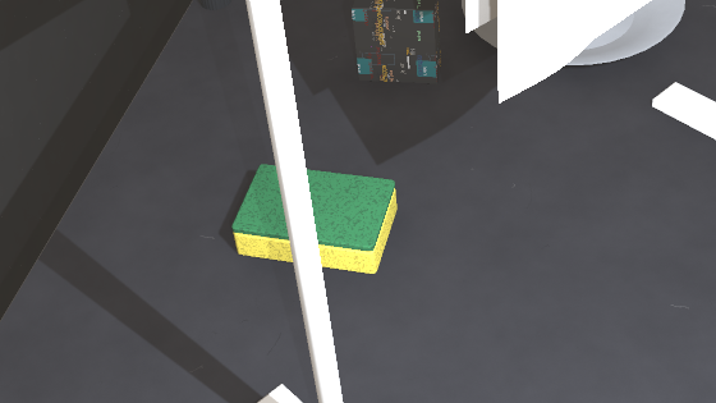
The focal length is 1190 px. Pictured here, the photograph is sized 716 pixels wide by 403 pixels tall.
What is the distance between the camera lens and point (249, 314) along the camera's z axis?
2.933 ft

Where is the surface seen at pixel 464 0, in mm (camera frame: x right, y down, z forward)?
(100, -188, 1113)

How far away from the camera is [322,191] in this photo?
934 mm

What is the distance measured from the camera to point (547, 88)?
41.22 inches

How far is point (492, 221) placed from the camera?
3.085ft

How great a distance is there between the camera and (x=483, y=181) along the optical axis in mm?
973

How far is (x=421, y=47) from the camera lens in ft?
3.40

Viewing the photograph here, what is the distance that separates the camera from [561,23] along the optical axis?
0.67 metres

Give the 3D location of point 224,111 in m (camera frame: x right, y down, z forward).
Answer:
(-0.120, -0.081, 1.063)

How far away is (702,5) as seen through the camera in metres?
1.11

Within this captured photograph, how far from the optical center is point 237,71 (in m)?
1.10
